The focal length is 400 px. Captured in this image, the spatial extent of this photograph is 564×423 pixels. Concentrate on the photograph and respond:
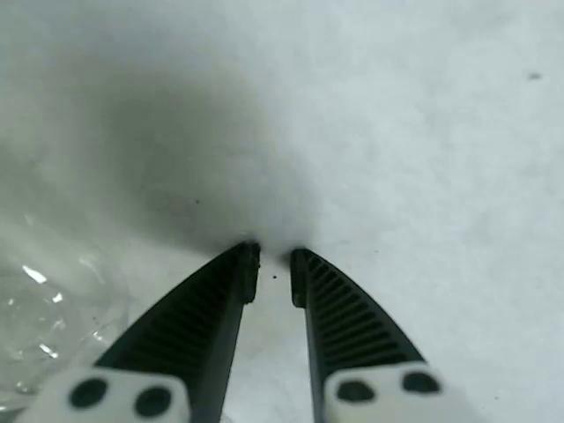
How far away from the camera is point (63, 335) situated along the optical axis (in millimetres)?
156

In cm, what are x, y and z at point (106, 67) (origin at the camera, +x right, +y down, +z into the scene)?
(-4.7, -3.7, 10.1)

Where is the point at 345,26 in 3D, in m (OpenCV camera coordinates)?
(0.012, -0.043, 0.093)

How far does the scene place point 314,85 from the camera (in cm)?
10.1

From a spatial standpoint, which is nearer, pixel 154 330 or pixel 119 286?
pixel 154 330

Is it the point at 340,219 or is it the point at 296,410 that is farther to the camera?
the point at 296,410

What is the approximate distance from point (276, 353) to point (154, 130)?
0.11 m

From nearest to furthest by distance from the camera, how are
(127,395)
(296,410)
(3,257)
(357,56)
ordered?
1. (127,395)
2. (357,56)
3. (3,257)
4. (296,410)

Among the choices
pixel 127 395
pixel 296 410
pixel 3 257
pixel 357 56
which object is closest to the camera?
pixel 127 395

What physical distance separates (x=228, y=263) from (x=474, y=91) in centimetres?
8.1

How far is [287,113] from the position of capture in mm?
106

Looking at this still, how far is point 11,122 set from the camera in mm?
113

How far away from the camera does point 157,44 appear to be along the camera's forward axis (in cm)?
9.7

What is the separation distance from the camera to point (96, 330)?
156mm

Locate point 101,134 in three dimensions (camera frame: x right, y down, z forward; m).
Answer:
(-0.054, -0.022, 0.113)

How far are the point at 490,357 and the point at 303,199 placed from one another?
0.11 metres

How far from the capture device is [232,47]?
97mm

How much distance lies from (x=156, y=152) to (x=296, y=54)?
49 mm

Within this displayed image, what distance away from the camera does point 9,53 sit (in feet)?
0.33

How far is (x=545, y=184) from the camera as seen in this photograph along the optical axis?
11.4cm

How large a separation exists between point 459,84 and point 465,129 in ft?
0.04

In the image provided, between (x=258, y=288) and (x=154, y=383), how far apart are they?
77 mm

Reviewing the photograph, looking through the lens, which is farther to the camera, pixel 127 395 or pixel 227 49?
pixel 227 49
